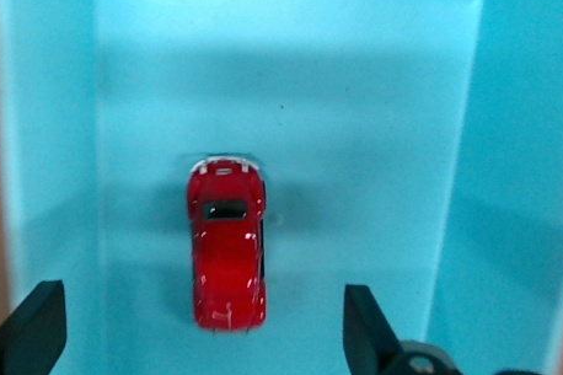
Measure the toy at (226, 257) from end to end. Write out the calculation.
Real span: about 9.8 cm
Opposite edges: (226, 156), (226, 331)
Apparent span = 331 - 156 = 175 px
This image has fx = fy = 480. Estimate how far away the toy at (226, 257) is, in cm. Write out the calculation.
Depth = focal length * real span / apparent span = 480 * 9.8 / 175 = 26.9 cm
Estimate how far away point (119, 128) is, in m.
0.282
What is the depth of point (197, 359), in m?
0.323
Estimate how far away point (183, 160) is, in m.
0.289
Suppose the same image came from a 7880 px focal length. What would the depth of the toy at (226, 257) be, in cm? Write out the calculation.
Depth = focal length * real span / apparent span = 7880 * 9.8 / 175 = 441.3 cm
